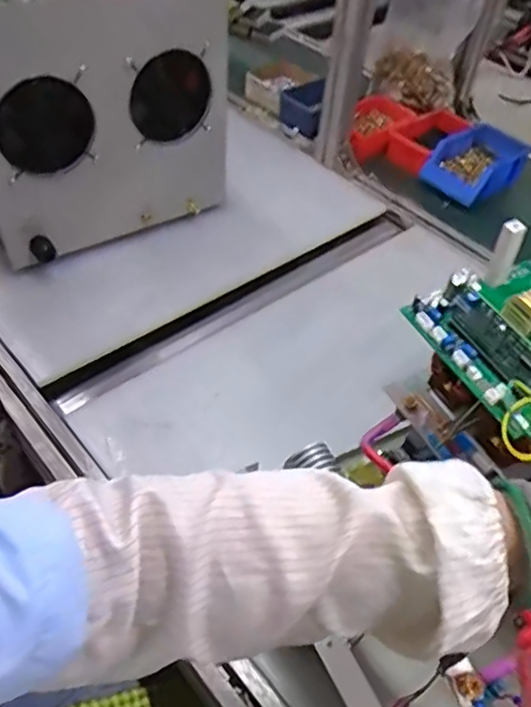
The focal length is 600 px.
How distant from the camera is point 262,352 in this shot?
709 mm

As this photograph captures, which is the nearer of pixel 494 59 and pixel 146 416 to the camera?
pixel 146 416

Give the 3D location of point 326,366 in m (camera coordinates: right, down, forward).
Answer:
(0.074, 0.017, 0.716)

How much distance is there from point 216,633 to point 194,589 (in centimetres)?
2.8

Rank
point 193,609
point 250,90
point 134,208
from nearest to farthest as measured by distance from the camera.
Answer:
point 193,609 < point 134,208 < point 250,90

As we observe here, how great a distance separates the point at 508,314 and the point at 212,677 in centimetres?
36.5

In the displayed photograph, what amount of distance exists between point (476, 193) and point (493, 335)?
2.042 feet

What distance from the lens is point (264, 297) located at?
78.2 centimetres

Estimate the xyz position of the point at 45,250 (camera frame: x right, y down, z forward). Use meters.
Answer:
(-0.272, -0.127, 0.746)

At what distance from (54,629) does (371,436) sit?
11.81 inches

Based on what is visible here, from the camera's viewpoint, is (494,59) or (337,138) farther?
(494,59)

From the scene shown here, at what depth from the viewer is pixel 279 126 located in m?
1.055

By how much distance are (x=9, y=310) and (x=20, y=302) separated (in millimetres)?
19

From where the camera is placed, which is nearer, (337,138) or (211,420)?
(211,420)

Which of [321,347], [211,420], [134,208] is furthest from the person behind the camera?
[134,208]

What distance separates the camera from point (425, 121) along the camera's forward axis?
1044 mm

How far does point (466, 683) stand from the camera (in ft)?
1.235

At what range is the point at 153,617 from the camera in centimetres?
28.9

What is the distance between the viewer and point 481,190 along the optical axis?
0.940 m

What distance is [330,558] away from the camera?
284 millimetres

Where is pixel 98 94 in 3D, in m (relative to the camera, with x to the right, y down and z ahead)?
(-0.180, -0.279, 0.657)

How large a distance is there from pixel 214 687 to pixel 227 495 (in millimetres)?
262

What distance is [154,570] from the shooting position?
28.5 cm
